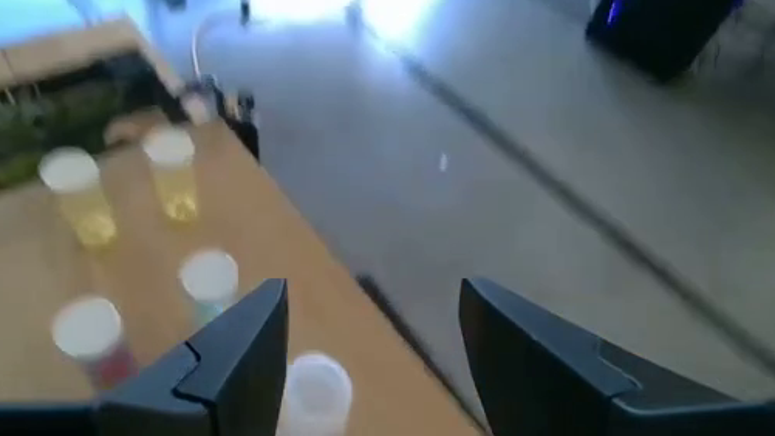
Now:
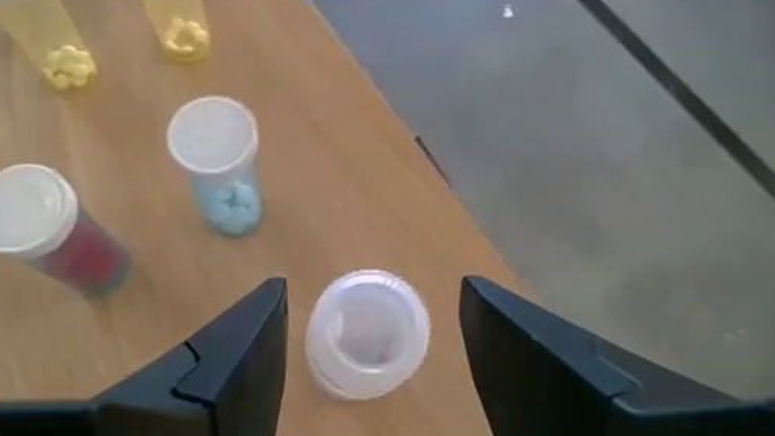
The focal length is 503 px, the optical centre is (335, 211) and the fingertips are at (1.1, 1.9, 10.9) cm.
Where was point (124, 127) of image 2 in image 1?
[136, 273]
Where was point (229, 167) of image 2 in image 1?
[221, 296]
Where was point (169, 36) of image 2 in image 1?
[170, 208]
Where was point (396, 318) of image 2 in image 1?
[332, 392]
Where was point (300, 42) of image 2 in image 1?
[263, 209]
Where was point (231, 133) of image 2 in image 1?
[219, 273]
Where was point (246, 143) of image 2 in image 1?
[231, 279]
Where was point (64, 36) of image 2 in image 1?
[99, 211]
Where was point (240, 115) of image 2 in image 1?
[225, 259]
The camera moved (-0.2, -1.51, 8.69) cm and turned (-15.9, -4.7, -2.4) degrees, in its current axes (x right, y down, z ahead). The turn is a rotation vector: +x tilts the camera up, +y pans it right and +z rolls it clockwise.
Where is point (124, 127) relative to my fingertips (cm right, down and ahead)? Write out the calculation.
Match in image 1: (136, 273)
Lens distortion: small
Corrected for the turn = (136, 273) rotated by (15.9, 4.7, 2.4) degrees = (182, 125)
Shift in x = 182 - 124 = 58 px
Pixels from centre = 182 - 335 = -153 px
Depth = (focal length * move right - pixels from centre * move ahead) / shift = (503 * (-0.2) - (-153) * 8.69) / 58 = (-100.6 - (-1329.57)) / 58 = 1228.97 / 58 = 21.2 cm
Right of the camera = (x - centre x) * depth / focal length = (124 - 335) * 21.2 / 503 = -8.9 cm
Down from the camera = (y - centre y) * depth / focal length = (127 - 211) * 21.2 / 503 = -3.5 cm
Offset = (right, down, depth) - fingertips = (-8.9, -3.5, 21.2) - (1.1, 1.9, 10.9) = (-10.0, -5.4, 10.3) cm
Between the fingers? no
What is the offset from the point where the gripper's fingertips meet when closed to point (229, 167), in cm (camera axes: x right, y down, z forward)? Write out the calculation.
Match in image 1: (221, 296)
Lens distortion: small
Corrected for the turn = (221, 296) rotated by (15.9, 4.7, 2.4) degrees = (264, 151)
Shift in x = 264 - 229 = 35 px
Pixels from centre = 264 - 335 = -71 px
Depth = (focal length * move right - pixels from centre * move ahead) / shift = (503 * (-0.2) - (-71) * 8.69) / 35 = (-100.6 - (-616.99)) / 35 = 516.39 / 35 = 14.8 cm
Right of the camera = (x - centre x) * depth / focal length = (229 - 335) * 14.8 / 503 = -3.1 cm
Down from the camera = (y - centre y) * depth / focal length = (167 - 211) * 14.8 / 503 = -1.3 cm
Offset = (right, down, depth) - fingertips = (-3.1, -1.3, 14.8) - (1.1, 1.9, 10.9) = (-4.2, -3.2, 3.9) cm
Between the fingers? no
